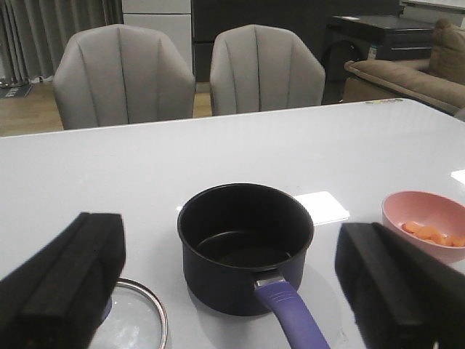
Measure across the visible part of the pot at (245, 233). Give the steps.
Real span ≈ 14.4 cm
Opposite edges: (185, 277), (303, 262)
Apparent span = √((303 − 185)² + (277 − 262)²) = 119 px
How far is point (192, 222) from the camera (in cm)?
48.9
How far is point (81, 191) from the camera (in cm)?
63.9
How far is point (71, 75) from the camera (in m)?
1.170
